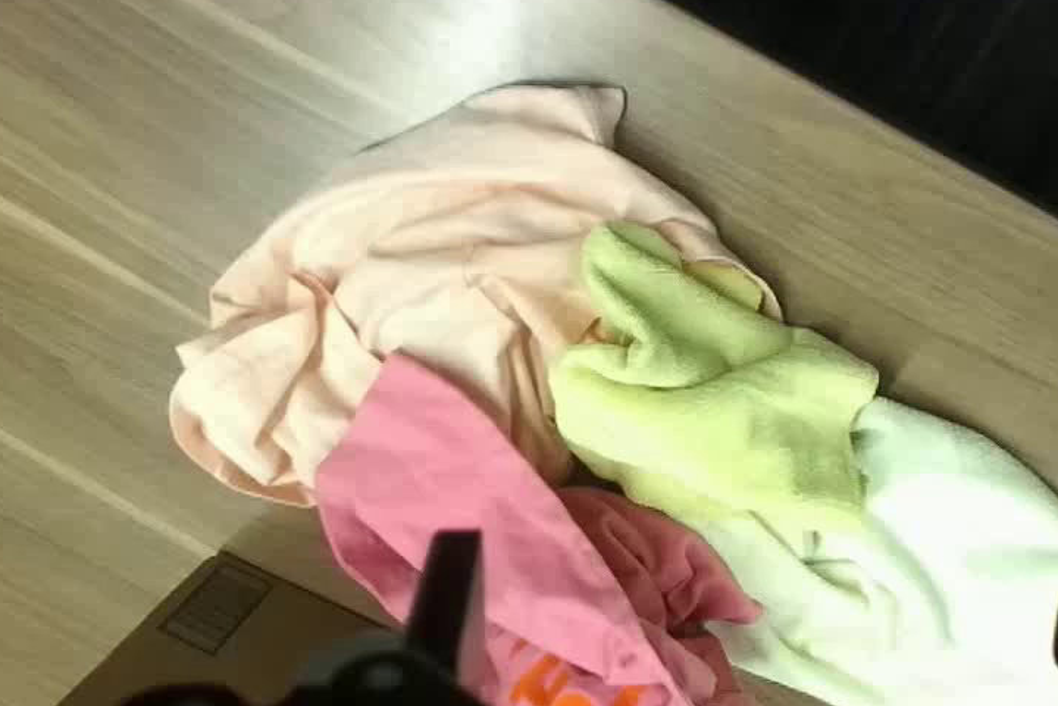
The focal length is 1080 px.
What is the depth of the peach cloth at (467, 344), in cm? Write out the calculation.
Real size ~ 19.6 cm
Opposite edges: (323, 180), (571, 462)
Size in the image = sqrt((571 - 323)**2 + (462 - 180)**2) = 376 px
Depth = focal length * real size / size in the image = 1080 * 19.6 / 376 = 56.3 cm
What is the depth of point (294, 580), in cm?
71.6
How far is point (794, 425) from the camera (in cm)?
50.6
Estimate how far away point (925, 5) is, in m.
1.109
